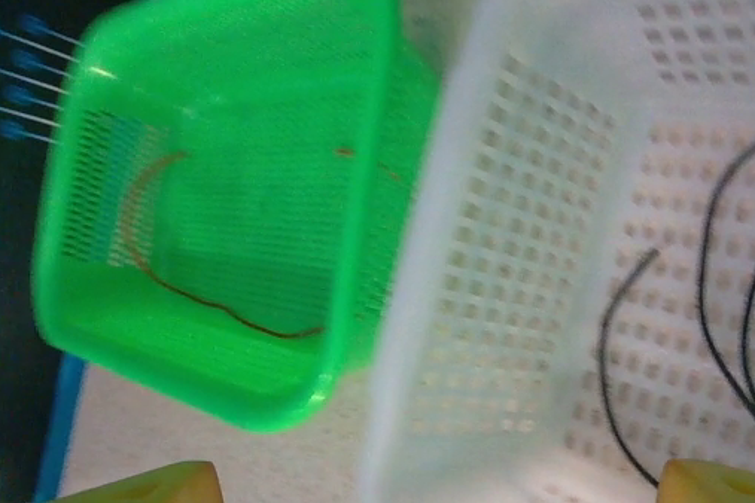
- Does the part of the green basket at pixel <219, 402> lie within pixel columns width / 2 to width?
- No.
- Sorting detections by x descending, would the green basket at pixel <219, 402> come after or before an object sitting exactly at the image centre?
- After.
